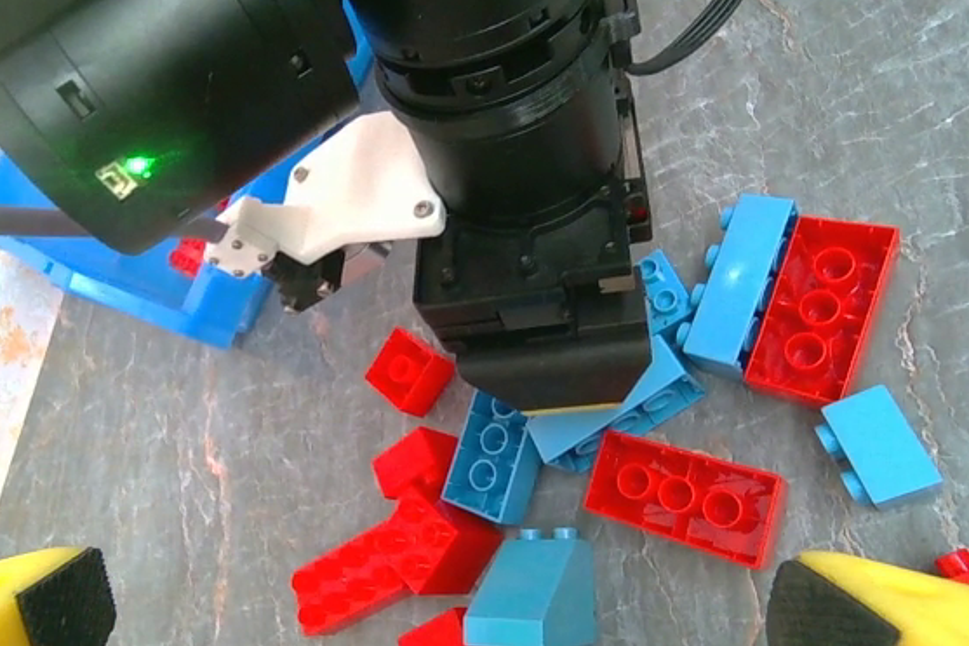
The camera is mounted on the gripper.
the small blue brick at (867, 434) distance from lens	20.7 cm.
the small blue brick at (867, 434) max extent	3.3 cm.
